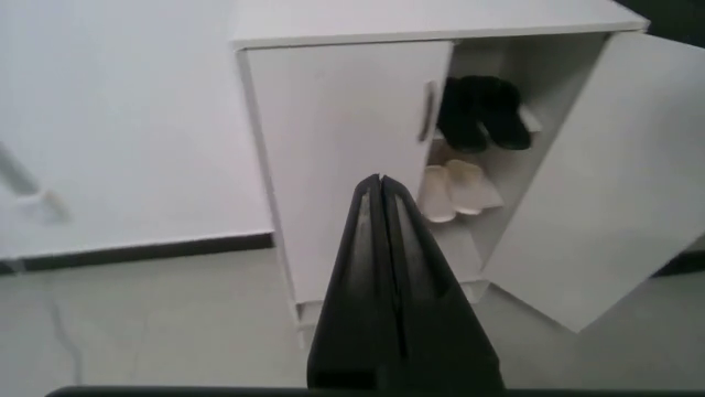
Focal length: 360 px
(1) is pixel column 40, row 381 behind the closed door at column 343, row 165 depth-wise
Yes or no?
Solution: Yes.
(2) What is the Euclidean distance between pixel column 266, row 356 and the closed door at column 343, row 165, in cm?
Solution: 63.5cm.
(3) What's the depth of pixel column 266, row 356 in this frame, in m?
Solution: 0.937m.
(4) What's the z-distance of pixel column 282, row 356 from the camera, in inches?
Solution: 37.0in.
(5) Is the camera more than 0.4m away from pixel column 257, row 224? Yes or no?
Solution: Yes.
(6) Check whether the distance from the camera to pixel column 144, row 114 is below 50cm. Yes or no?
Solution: No.
